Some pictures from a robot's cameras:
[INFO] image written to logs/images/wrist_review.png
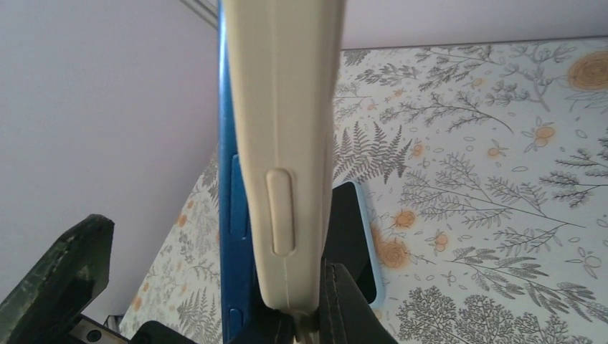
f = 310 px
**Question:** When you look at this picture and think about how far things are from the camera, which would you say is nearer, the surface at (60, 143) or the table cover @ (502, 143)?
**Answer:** The table cover @ (502, 143)

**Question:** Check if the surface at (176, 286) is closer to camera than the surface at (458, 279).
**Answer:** No

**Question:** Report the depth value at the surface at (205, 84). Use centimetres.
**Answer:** ~70.8 cm

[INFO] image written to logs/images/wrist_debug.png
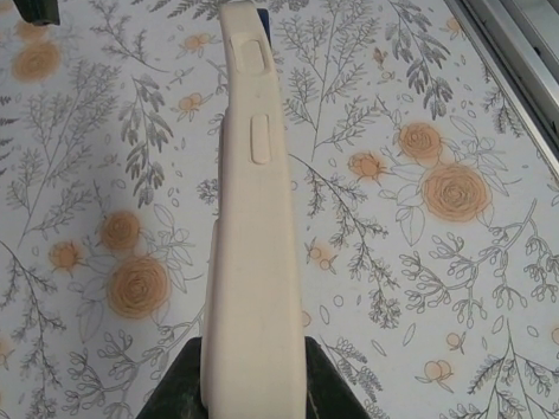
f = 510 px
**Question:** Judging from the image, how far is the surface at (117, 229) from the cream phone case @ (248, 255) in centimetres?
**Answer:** ~27.1 cm

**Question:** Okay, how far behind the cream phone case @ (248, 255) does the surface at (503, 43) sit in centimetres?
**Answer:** ~28.7 cm

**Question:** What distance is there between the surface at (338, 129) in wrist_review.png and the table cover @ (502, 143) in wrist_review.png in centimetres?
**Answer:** ~21.9 cm

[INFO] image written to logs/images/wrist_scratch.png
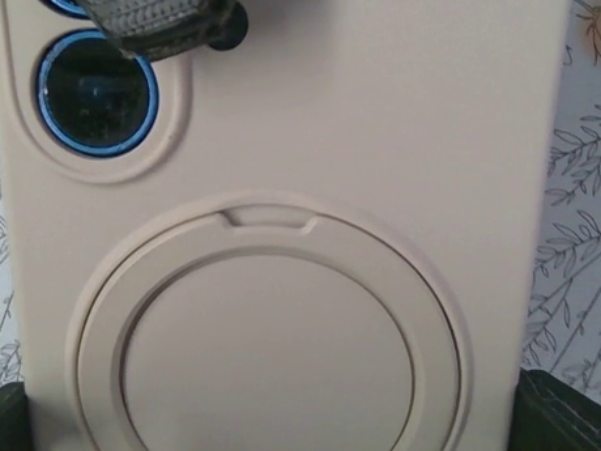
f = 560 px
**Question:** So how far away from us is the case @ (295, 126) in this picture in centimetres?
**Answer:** ~7.3 cm

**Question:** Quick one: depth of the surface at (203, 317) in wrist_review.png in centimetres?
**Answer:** ~49.2 cm

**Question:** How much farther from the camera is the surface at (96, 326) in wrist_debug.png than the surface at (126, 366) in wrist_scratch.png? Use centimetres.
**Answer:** 22.3 cm

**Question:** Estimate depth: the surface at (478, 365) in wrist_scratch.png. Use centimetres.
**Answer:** ~8.3 cm

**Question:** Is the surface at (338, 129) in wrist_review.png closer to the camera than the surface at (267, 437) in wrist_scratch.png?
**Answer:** No

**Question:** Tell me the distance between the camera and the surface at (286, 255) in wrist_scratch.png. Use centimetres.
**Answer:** ~7.8 cm

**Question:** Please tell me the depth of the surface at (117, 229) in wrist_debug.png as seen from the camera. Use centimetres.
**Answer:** ~33.0 cm

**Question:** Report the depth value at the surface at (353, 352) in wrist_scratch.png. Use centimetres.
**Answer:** ~8.2 cm

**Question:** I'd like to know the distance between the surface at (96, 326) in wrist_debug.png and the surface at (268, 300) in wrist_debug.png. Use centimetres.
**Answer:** ~26.2 cm

